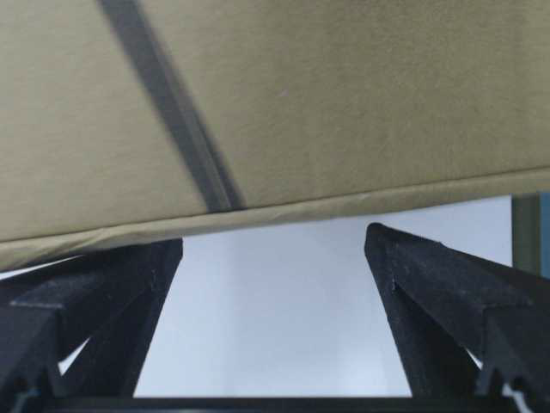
[INFO] true distance the surface at (285, 282) to the surface at (349, 297): 4 cm
[INFO] true distance the surface at (158, 391) to the surface at (272, 381): 6 cm
[INFO] true distance the surface at (112, 360) to the surface at (472, 338): 8 cm
[INFO] the surface at (349, 297) depth value: 30 cm
[INFO] camera depth of the surface at (112, 360): 12 cm
[INFO] camera depth of the surface at (472, 338): 10 cm
[INFO] sensor-to-surface at (285, 282) distance: 29 cm
[INFO] camera depth of the surface at (326, 284): 29 cm
